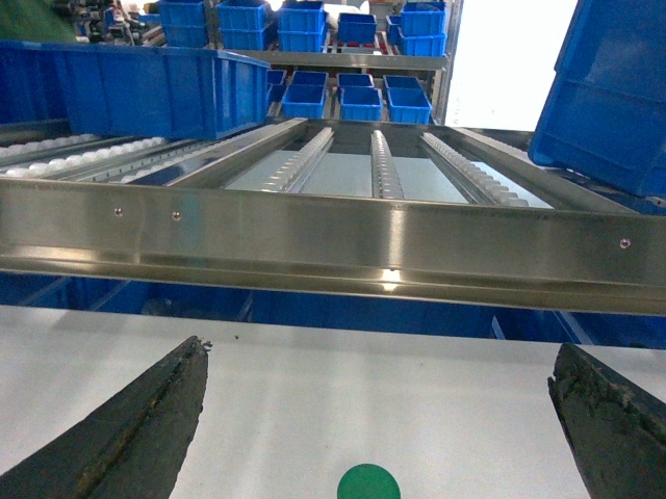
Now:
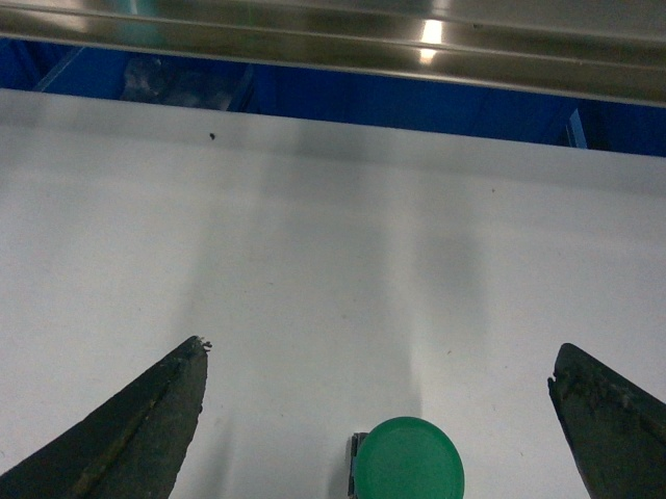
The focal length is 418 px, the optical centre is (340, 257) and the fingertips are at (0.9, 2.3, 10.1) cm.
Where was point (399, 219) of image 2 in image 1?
[360, 384]
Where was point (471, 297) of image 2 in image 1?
[410, 430]
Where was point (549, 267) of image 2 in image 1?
[463, 410]
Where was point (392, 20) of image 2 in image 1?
[356, 269]
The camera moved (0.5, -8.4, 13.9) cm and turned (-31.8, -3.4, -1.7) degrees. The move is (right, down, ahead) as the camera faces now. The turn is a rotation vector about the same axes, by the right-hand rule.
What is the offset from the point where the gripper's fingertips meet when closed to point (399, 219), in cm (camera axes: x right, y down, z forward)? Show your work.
Same point in image 1: (360, 384)
Lens distortion: small
Corrected for the turn = (360, 384) rotated by (31.8, 3.4, 1.7) degrees = (385, 147)
Shift in y = 147 − 219 = -72 px
Pixels from centre = 147 − 257 = -110 px
Depth = (focal length × move down − pixels from centre × move ahead) ÷ shift = (418 × (-8.4) − (-110) × 13.9) ÷ (-72) = (-3511.2 − (-1529)) ÷ (-72) = -1982.2 ÷ (-72) = 27.5 cm
Right of the camera = (x − centre x) × depth ÷ focal length = (399 − 340) × 27.5 ÷ 418 = 3.9 cm
Down from the camera = (y − centre y) × depth ÷ focal length = (219 − 257) × 27.5 ÷ 418 = -2.5 cm
From the fingertips = (right, down, depth) − fingertips = (3.9, -2.5, 27.5) − (0.9, 2.3, 10.1) = (3.0, -4.8, 17.4) cm
Would the fingertips close on that exact spot? no
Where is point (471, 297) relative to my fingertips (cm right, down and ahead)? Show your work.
Same point in image 1: (410, 430)
Lens distortion: small
Corrected for the turn = (410, 430) rotated by (31.8, 3.4, 1.7) degrees = (429, 191)
Shift in y = 191 − 297 = -106 px
Pixels from centre = 191 − 257 = -66 px
Depth = (focal length × move down − pixels from centre × move ahead) ÷ shift = (418 × (-8.4) − (-66) × 13.9) ÷ (-106) = (-3511.2 − (-917.4)) ÷ (-106) = -2593.8 ÷ (-106) = 24.5 cm
Right of the camera = (x − centre x) × depth ÷ focal length = (471 − 340) × 24.5 ÷ 418 = 7.7 cm
Down from the camera = (y − centre y) × depth ÷ focal length = (297 − 257) × 24.5 ÷ 418 = 2.3 cm
From the fingertips = (right, down, depth) − fingertips = (7.7, 2.3, 24.5) − (0.9, 2.3, 10.1) = (6.8, 0.0, 14.4) cm
Would the fingertips close on that exact spot? no
